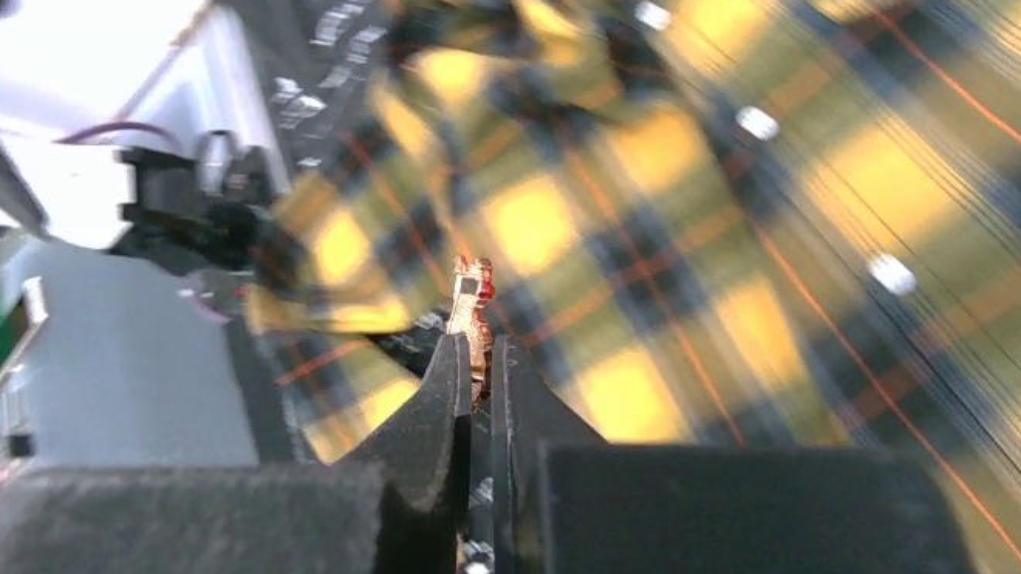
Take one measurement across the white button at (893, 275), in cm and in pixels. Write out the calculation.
Real size ≈ 2.1 cm
Opposite edges: (875, 257), (910, 292)
Apparent size = √((910 - 875)² + (292 - 257)²) = 49 px
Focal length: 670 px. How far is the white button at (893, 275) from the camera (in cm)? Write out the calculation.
Distance from the camera = focal length · real size / apparent size = 670 · 2.1 / 49 = 28.7 cm
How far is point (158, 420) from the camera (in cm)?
67.4
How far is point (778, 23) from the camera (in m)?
0.344
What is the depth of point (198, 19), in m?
0.761
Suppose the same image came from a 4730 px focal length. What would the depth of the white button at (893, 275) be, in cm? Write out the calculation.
Distance from the camera = focal length · real size / apparent size = 4730 · 2.1 / 49 = 202.7 cm
